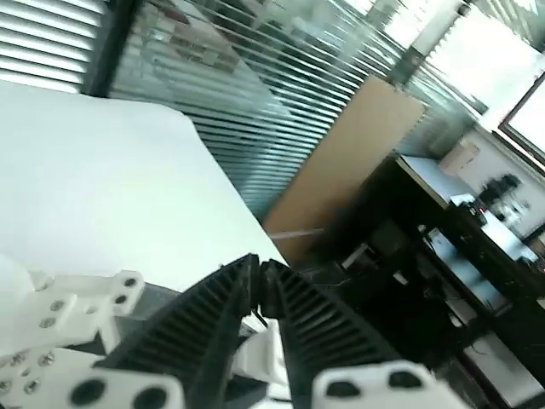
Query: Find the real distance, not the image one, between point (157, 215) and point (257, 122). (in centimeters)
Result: 57.8 cm
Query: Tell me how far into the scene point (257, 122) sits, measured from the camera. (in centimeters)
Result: 105.6 cm
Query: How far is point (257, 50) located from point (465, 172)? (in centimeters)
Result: 149.2 cm
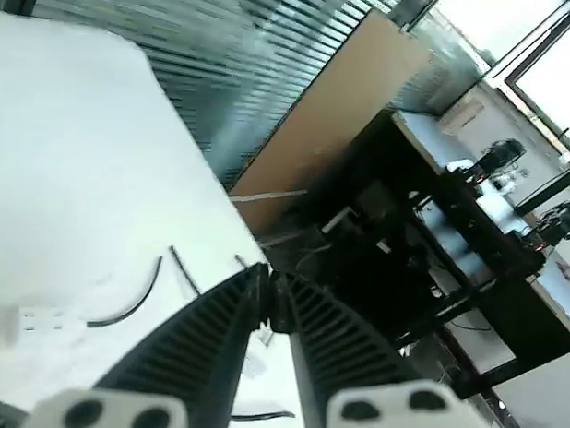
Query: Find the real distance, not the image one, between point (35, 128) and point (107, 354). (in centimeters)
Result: 27.0 cm
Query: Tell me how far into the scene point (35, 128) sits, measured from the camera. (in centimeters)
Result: 47.3 cm
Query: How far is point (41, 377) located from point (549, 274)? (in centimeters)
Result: 151.3 cm
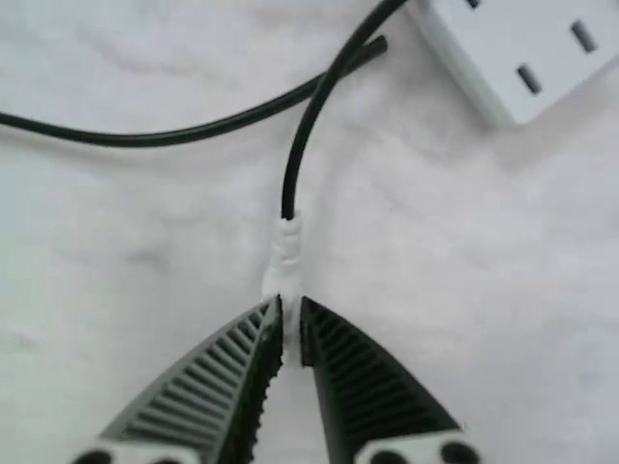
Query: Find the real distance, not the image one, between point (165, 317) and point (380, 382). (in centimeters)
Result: 9.0 cm
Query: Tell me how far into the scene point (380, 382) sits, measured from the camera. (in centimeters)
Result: 9.6 cm
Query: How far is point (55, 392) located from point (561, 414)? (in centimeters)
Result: 19.1 cm
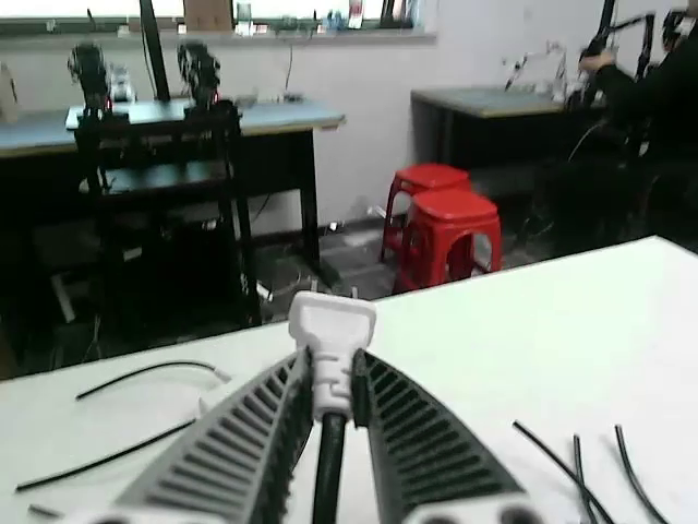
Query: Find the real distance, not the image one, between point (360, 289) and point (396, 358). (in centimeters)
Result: 157.3 cm
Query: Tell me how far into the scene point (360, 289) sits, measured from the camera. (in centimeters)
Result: 205.2 cm
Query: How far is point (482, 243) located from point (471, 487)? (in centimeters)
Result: 204.3 cm
